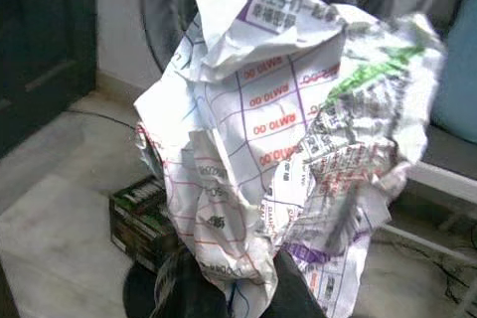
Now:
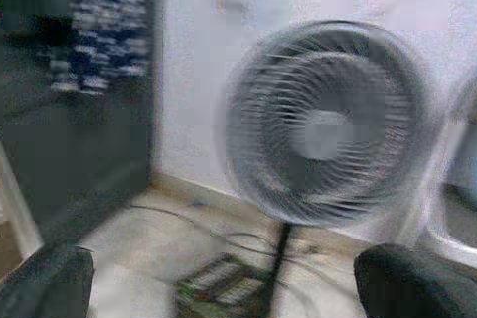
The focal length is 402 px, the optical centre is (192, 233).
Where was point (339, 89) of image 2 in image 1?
out of view
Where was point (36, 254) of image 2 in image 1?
on the gripper
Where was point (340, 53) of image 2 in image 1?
out of view
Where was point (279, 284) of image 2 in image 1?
hidden
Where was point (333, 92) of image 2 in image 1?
out of view
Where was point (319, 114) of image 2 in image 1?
out of view
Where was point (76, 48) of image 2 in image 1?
out of view
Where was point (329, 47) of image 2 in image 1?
out of view
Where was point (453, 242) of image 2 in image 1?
hidden
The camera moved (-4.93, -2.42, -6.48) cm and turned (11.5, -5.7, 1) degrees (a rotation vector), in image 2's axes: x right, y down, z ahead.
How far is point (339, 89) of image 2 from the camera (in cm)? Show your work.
Same point in image 1: out of view, so can't triangulate
Depth by eye ≈ 47.4 cm
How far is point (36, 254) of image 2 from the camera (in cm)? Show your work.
Same point in image 1: it moves with the camera, so can't triangulate
Depth by eye ≈ 8.6 cm
